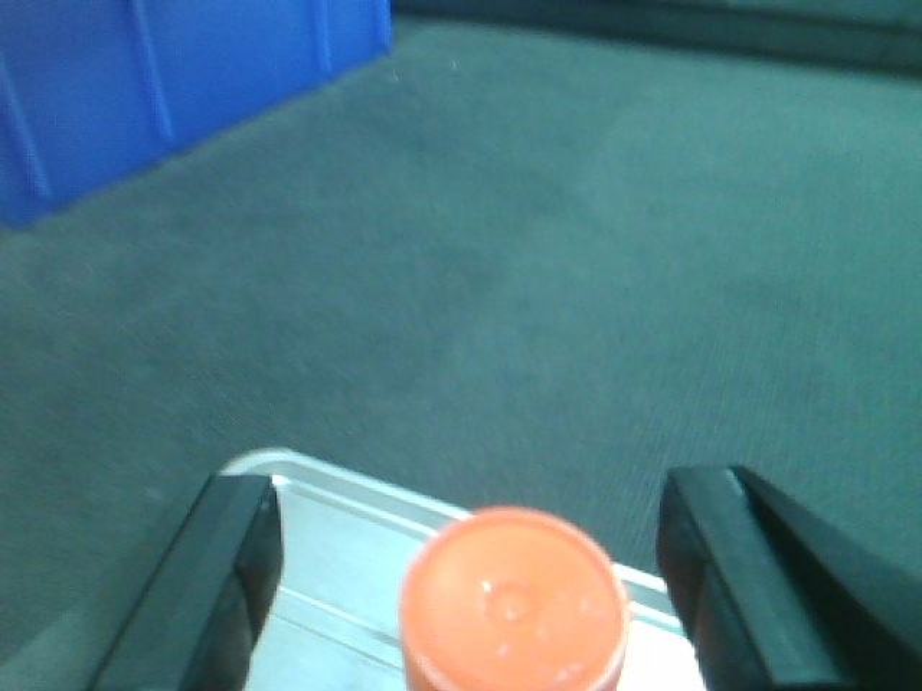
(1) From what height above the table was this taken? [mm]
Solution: Approx. 199 millimeters
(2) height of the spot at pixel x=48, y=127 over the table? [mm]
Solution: Approx. 50 millimeters
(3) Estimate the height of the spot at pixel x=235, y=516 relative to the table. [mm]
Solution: Approx. 126 millimeters
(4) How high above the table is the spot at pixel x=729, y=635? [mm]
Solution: Approx. 128 millimeters
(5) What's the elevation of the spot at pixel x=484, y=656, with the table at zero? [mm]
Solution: Approx. 78 millimeters
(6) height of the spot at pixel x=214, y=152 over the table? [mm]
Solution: Approx. 0 millimeters
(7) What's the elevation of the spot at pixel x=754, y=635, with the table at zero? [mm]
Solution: Approx. 132 millimeters
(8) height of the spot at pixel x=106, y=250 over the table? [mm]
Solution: Approx. 0 millimeters
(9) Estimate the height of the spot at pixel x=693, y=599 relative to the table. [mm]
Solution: Approx. 121 millimeters
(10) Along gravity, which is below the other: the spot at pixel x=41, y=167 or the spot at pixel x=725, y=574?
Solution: The spot at pixel x=41, y=167
